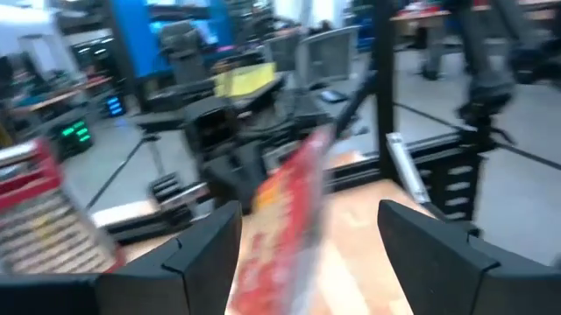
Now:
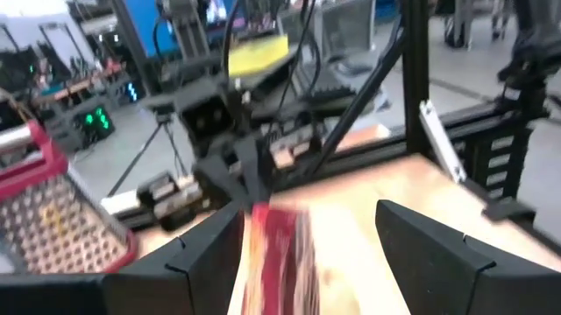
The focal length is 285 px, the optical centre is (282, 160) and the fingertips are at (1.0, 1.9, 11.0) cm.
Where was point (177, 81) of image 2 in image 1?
[179, 100]
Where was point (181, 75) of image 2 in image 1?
[183, 95]
